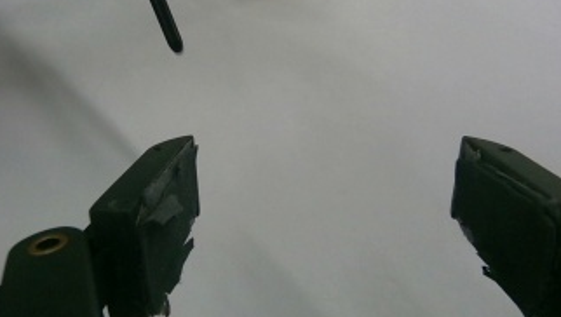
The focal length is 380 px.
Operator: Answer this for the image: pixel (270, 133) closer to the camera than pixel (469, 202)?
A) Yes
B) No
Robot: B) No
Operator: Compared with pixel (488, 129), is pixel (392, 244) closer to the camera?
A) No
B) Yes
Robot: B) Yes
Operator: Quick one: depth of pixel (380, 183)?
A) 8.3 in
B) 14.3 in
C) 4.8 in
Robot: A) 8.3 in
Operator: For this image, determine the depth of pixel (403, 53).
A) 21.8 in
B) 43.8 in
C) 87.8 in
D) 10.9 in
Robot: D) 10.9 in
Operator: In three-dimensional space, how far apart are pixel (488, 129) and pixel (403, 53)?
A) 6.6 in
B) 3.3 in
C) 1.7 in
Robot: B) 3.3 in
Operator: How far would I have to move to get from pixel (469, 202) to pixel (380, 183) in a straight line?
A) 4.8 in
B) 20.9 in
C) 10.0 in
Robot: A) 4.8 in
